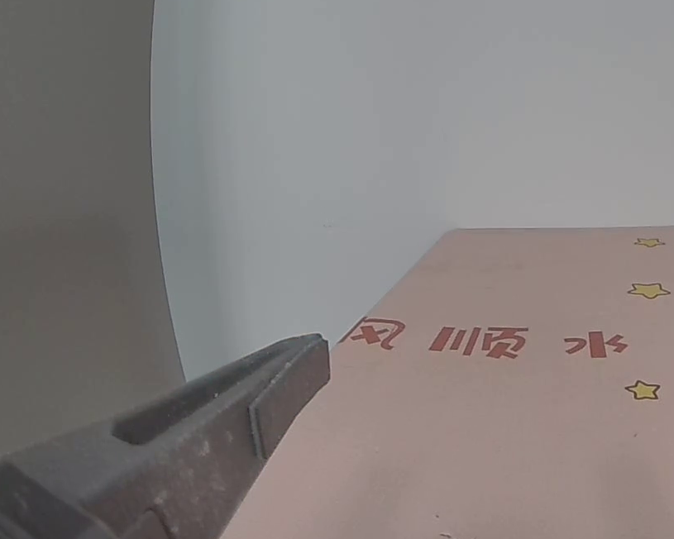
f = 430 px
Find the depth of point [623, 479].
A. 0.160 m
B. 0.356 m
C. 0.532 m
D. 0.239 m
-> A. 0.160 m
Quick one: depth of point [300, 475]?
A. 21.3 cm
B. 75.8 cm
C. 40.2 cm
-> A. 21.3 cm
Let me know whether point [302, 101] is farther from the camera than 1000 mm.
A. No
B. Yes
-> A. No
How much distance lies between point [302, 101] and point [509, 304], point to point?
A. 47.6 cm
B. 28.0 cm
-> A. 47.6 cm
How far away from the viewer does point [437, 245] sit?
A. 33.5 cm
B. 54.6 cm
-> B. 54.6 cm
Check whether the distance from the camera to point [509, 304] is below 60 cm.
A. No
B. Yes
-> B. Yes
